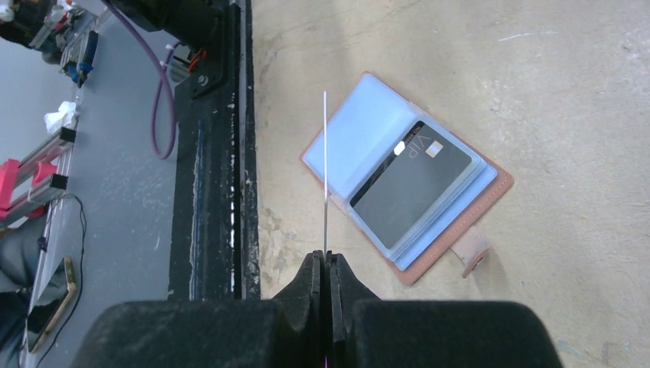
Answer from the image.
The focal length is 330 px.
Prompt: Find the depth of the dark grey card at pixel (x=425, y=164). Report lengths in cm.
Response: around 24.0 cm

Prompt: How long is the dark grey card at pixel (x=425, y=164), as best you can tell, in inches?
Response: around 3.4 in

